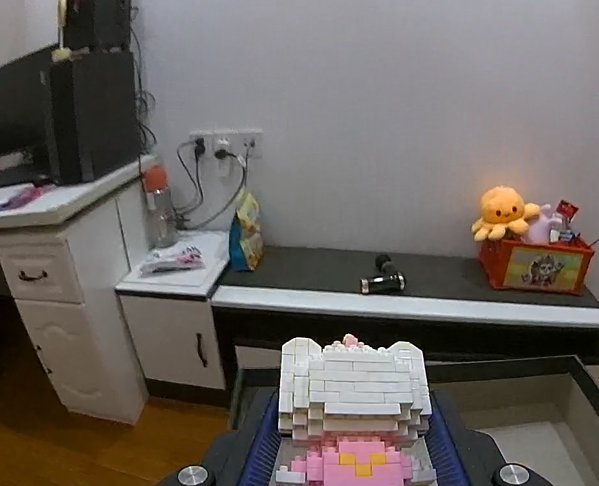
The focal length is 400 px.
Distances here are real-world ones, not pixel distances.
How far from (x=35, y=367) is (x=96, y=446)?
566 mm

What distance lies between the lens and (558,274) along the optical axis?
1.01 metres

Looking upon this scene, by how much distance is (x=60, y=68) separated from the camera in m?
0.87

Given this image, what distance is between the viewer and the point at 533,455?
9.34 inches

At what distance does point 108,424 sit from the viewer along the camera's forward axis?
1.10m

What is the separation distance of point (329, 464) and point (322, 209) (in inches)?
48.00

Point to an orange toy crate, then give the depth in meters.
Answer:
[536, 262], 1.016 meters

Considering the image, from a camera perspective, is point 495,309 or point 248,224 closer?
point 495,309

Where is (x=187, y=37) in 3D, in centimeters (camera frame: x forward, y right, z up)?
(113.3, -37.4, 66.9)

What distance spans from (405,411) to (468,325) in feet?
3.14

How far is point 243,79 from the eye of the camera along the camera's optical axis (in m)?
1.17

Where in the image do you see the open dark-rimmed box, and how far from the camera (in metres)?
[585,388], 0.243 metres

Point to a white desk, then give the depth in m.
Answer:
(35, 234), 0.843 m

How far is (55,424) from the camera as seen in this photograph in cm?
107.9

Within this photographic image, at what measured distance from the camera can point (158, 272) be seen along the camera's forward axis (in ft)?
3.68

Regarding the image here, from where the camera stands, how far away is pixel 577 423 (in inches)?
9.54

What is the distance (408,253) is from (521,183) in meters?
0.45

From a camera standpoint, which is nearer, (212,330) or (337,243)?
(212,330)

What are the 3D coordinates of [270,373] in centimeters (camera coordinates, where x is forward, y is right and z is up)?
(27.6, -2.2, -9.3)
